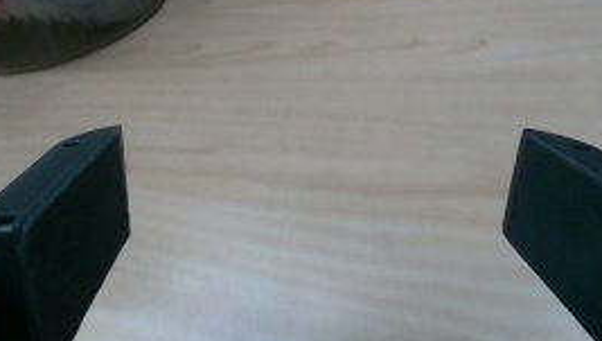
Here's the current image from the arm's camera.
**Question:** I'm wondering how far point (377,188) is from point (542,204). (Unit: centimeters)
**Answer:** Around 10.6 centimeters.

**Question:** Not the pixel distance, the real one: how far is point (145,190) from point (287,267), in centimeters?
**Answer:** Around 8.0 centimeters.

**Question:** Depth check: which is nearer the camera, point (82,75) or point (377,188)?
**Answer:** Point (377,188).

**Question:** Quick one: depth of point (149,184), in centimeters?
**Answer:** Around 21.9 centimeters.

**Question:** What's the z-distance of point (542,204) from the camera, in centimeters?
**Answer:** Around 9.2 centimeters.

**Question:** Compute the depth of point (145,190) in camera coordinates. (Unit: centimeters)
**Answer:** Around 21.7 centimeters.

